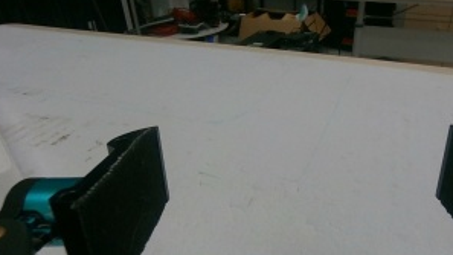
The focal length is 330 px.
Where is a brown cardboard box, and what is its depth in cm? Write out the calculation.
Pixel: (261, 20)
Endpoints: (241, 25), (325, 25)
Size in the image = 325 − 241 = 84 px
True size ≈ 67.6 cm
Depth = focal length × true size / size in the image = 330 × 67.6 / 84 = 265.6 cm
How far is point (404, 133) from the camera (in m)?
0.26
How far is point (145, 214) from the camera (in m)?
0.09
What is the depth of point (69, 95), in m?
0.33
